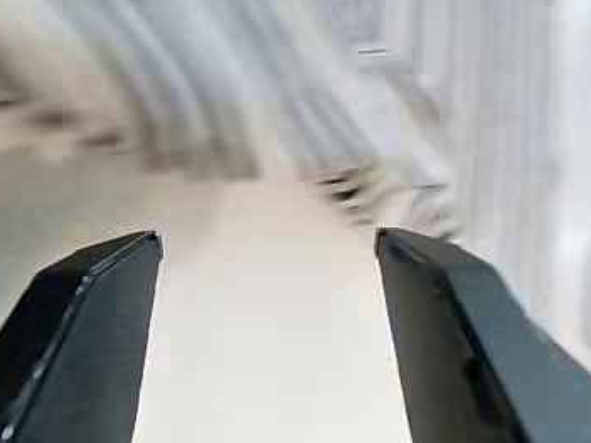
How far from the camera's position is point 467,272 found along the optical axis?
0.07 metres

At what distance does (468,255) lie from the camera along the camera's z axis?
0.255 ft

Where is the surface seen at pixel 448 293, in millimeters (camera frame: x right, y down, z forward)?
(20, 10, 69)

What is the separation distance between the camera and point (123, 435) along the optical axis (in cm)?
8.1

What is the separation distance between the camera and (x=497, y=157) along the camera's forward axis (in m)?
0.30

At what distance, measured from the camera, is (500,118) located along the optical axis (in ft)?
1.00

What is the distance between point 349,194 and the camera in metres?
0.17

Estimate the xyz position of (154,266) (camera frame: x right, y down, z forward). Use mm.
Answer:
(-25, 8, 90)

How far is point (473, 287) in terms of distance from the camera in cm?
7.0

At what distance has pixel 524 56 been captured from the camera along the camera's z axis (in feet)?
1.12

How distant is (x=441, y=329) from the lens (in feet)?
0.23
